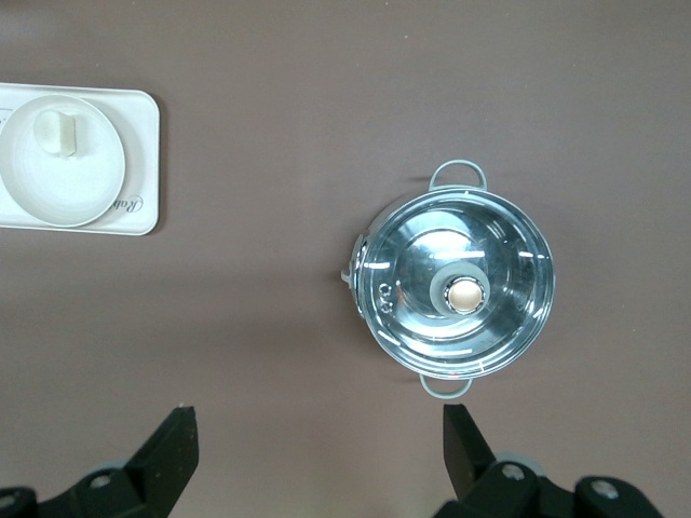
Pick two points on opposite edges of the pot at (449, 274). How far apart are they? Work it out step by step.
Real size ≈ 24.0 cm
Edges: (384, 349), (523, 212)
Size in the image = sqrt((523 - 384)^2 + (349 - 212)^2) = 195 px
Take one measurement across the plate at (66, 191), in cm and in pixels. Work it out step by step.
Real size ≈ 20.1 cm
Edges: (62, 95), (62, 226)
Size in the image = 226 - 95 = 131 px
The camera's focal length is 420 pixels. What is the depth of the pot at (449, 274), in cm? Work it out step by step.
Distance = focal length * real size / size in the image = 420 * 24.0 / 195 = 51.7 cm
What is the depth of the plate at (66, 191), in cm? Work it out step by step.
Distance = focal length * real size / size in the image = 420 * 20.1 / 131 = 64.4 cm
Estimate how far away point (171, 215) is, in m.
0.656
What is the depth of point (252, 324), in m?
0.671
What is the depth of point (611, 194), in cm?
62.4
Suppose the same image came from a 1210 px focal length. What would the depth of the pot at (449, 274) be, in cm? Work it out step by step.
Distance = focal length * real size / size in the image = 1210 * 24.0 / 195 = 148.9 cm
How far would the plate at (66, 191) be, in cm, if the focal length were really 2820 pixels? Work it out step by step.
Distance = focal length * real size / size in the image = 2820 * 20.1 / 131 = 432.7 cm
